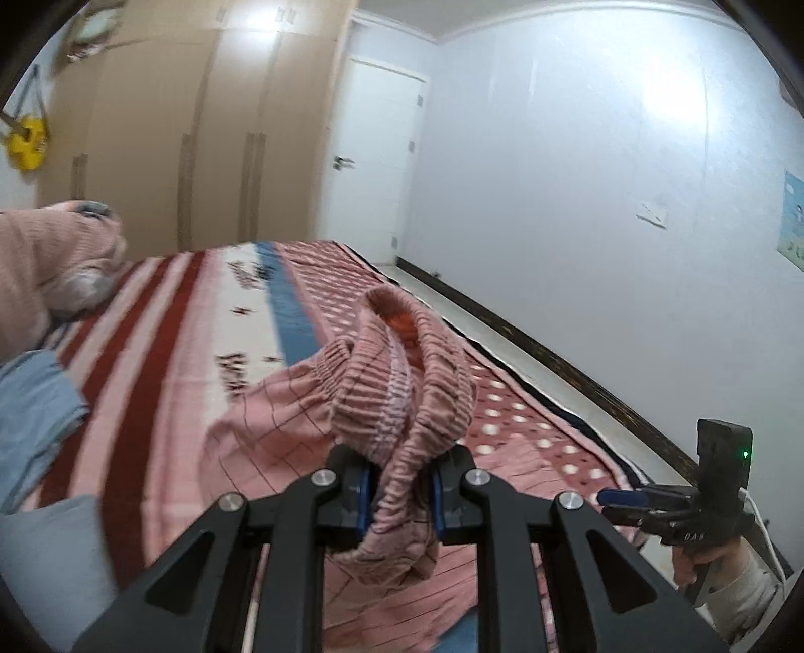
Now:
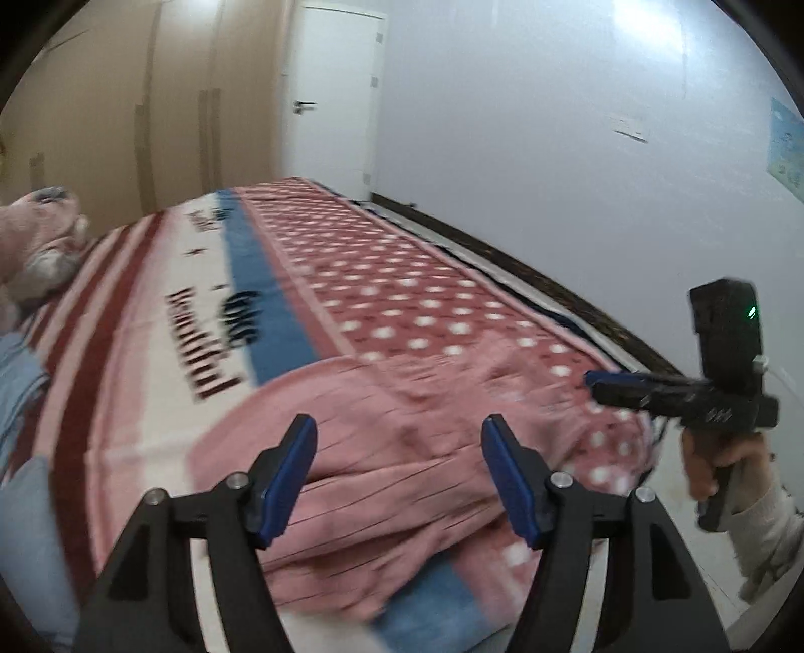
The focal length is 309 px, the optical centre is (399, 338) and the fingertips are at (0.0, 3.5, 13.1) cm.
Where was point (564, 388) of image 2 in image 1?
[572, 485]
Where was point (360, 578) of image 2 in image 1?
[422, 625]
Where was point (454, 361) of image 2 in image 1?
[486, 460]
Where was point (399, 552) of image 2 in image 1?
[451, 605]
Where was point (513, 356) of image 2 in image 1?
[534, 460]
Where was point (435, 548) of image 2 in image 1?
[471, 604]
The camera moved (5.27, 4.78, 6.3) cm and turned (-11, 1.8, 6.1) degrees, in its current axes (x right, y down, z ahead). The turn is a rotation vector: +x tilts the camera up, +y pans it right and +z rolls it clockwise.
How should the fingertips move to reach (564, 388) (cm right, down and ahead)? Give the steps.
Match in image 1: (572, 485)
Lens distortion: too large to triangulate
Estimated depth ≈ 30.5 cm
Right of the camera ≈ 18.3 cm
Down from the camera ≈ 5.5 cm
Offset = (right, down, depth) - fingertips = (18.3, 5.5, 30.5) - (0.0, 3.5, 13.1) = (18.3, 2.0, 17.4) cm
If I closed now, would that point be between the fingertips? no
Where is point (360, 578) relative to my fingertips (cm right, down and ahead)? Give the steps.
Match in image 1: (422, 625)
Lens distortion: too large to triangulate
Estimated depth ≈ 14.0 cm
Right of the camera ≈ -2.3 cm
Down from the camera ≈ 14.1 cm
Offset = (right, down, depth) - fingertips = (-2.3, 14.1, 14.0) - (0.0, 3.5, 13.1) = (-2.3, 10.6, 0.9) cm
If I closed now, would that point be between the fingertips? no
